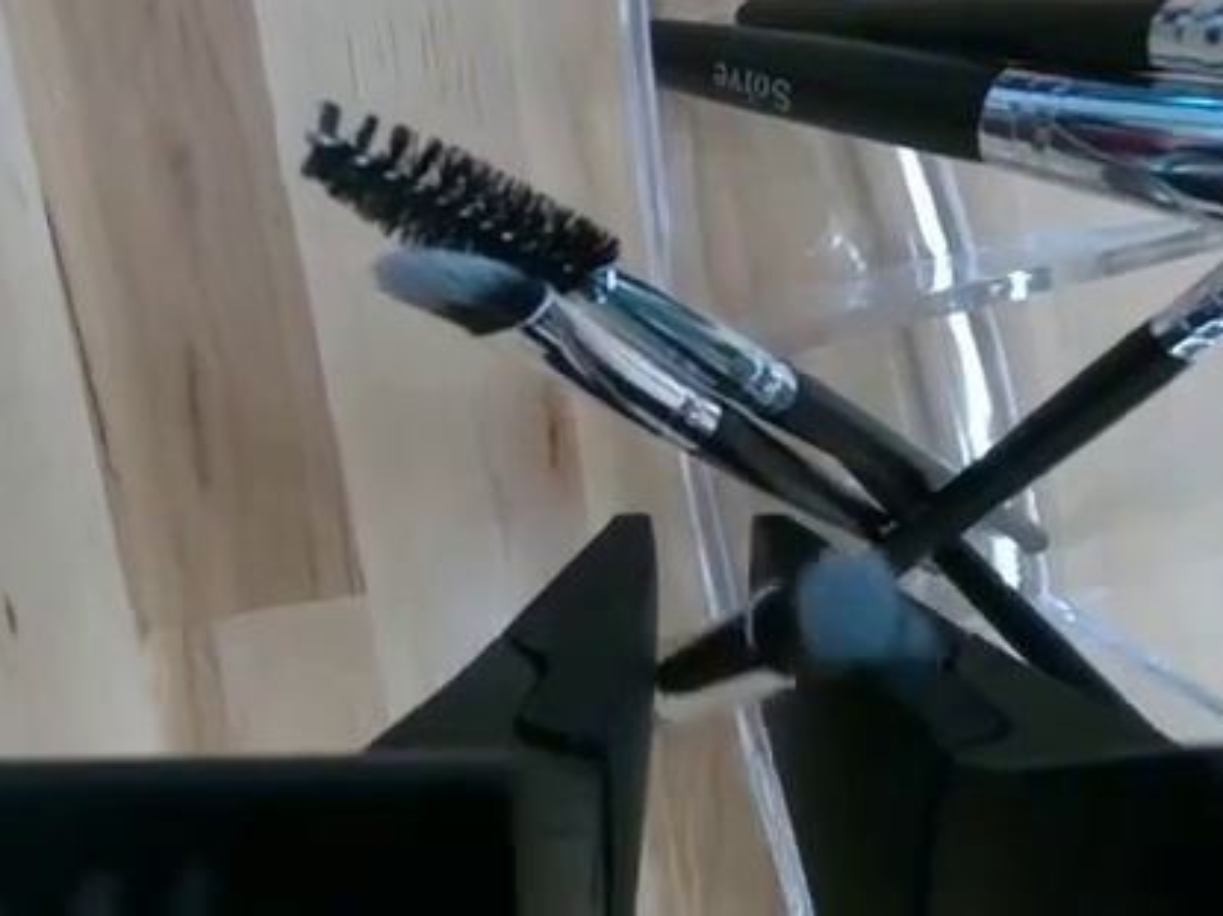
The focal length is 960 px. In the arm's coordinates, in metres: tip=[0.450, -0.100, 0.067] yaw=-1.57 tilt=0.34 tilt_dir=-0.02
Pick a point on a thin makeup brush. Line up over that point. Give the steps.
Thin makeup brush: pixel (467, 207)
Going straight down, the gripper lands at: (678, 484)
Error right in the picture: about -0.029 m
Error up in the picture: about 0.040 m
Picture right, in the arm's axes = (cos(yaw), sin(yaw)) = (cos(-1.57), sin(-1.57)) = (0.001, -1.000)
Picture up, in the arm's axes = (-sin(yaw), cos(yaw)) = (1.000, 0.001)
Move = error right * picture right + error up * picture up = -0.029 * (0.001, -1.000) + 0.040 * (1.000, 0.001) = (0.040, 0.029) m
Target = tip + move = (0.450, -0.100) + (0.040, 0.029) = (0.490, -0.071) m
Length of the move = sqrt(0.040^2 + 0.029^2) = 0.049 m
Lined up already (within 0.02 m)? 0.049 >= 0.02, so no
